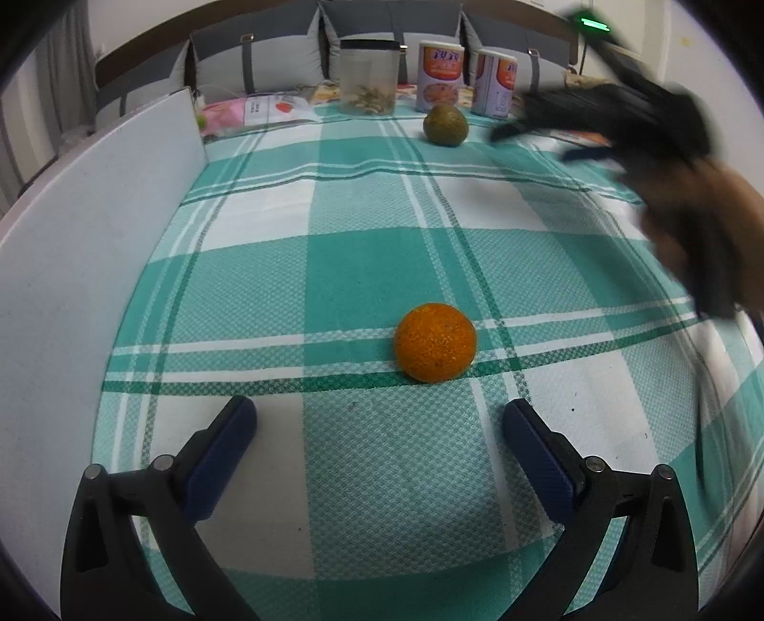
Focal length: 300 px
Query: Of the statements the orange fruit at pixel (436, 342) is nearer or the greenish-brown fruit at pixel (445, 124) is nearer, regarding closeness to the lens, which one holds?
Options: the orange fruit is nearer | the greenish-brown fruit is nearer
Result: the orange fruit is nearer
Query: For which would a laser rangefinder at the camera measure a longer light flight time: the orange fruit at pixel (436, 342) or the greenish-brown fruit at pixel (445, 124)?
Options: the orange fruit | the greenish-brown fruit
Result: the greenish-brown fruit
